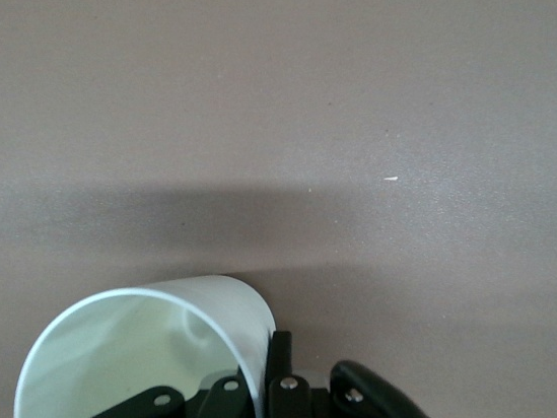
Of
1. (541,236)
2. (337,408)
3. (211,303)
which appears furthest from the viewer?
(541,236)

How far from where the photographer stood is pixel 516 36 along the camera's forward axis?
0.580 feet

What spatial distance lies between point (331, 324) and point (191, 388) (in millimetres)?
75

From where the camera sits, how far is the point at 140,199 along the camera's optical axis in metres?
0.198

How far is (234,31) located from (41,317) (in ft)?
0.573

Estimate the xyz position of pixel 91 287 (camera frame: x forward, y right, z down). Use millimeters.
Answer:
(202, -94, 40)

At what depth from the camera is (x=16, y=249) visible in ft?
0.676

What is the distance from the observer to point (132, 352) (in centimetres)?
17.2

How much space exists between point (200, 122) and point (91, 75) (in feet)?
0.202

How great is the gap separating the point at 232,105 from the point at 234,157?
0.026 meters

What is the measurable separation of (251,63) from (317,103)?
38mm

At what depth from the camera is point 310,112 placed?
0.188 meters

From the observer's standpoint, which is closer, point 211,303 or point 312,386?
point 211,303

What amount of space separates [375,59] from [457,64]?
0.124ft

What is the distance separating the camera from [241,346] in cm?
12.3

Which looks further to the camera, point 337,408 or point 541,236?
point 541,236

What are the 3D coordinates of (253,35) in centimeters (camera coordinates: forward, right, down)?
(19.1, -1.2, -8.5)

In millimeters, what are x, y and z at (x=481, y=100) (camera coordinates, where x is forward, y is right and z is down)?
(179, 95, -51)

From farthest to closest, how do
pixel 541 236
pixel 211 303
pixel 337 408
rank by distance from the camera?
1. pixel 541 236
2. pixel 211 303
3. pixel 337 408

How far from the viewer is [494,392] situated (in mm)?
179

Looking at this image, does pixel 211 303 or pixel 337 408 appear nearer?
pixel 337 408

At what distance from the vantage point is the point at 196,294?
135 millimetres

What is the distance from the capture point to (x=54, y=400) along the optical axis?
13.3cm
